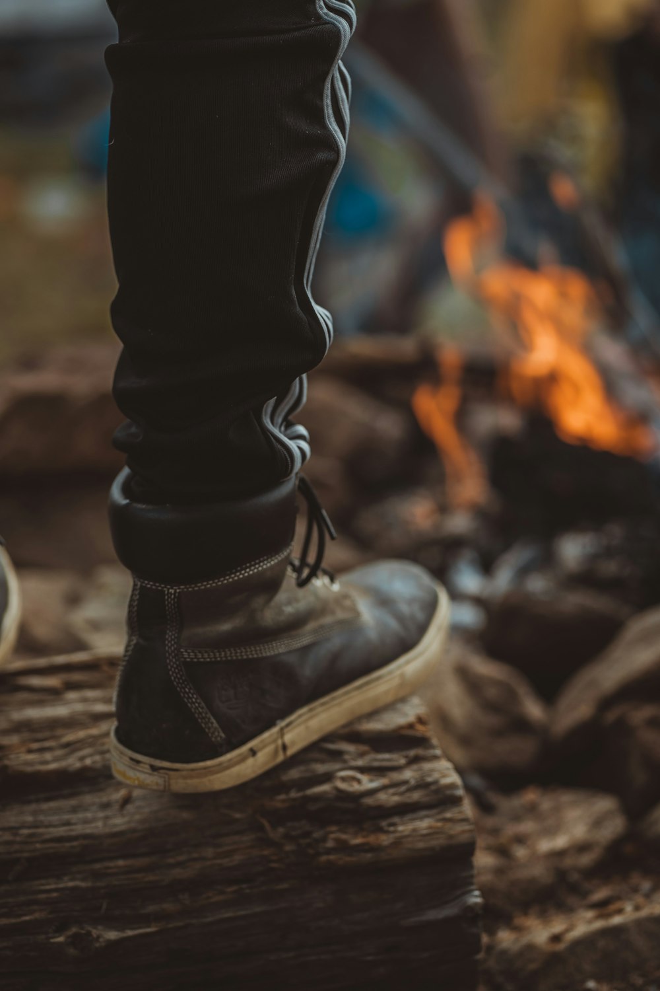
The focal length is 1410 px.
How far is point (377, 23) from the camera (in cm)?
318.0
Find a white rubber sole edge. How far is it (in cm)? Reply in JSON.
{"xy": [291, 725], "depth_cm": 109.3}
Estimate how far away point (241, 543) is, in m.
1.04
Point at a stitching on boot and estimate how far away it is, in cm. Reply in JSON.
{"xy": [272, 645], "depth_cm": 109.0}
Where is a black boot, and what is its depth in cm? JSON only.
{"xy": [253, 638], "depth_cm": 107.7}
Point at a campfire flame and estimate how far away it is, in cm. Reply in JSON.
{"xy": [540, 344], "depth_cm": 213.8}
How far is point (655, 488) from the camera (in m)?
1.84
